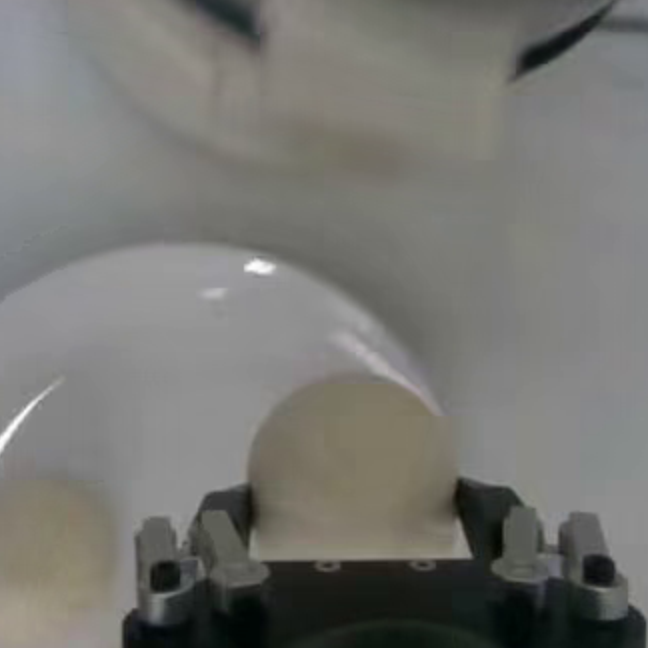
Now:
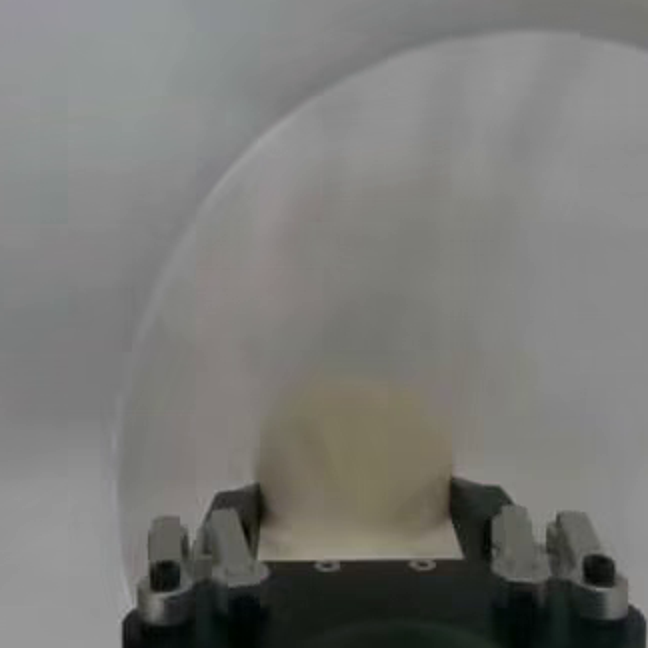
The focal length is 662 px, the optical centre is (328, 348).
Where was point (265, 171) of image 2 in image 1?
out of view
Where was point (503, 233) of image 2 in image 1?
[169, 374]
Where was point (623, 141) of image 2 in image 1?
[249, 313]
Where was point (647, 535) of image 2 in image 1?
hidden
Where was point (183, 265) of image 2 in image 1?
out of view
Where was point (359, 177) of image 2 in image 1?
[54, 341]
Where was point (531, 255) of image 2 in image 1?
[191, 389]
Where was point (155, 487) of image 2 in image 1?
out of view
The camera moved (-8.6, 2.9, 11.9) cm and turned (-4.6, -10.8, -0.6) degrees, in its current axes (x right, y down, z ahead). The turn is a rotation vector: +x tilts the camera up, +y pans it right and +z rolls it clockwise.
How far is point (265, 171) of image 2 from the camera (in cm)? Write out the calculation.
In image 1: out of view, so can't triangulate
Estimated depth ≈ 22.1 cm
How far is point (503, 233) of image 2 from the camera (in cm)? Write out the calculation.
In image 1: (169, 374)
Lens distortion: small
With the camera's turn undone = (169, 374) rotated by (4.6, 10.8, 0.6) degrees = (297, 320)
Parallax in x = 297 − 503 = -206 px
Pixels from centre = 297 − 328 = -31 px
Depth = (focal length × move right − pixels from centre × move ahead) ÷ parallax = (662 × (-8.6) − (-31) × 11.9) ÷ (-206) = (-5693.2 − (-368.9)) ÷ (-206) = -5324.3 ÷ (-206) = 25.8 cm
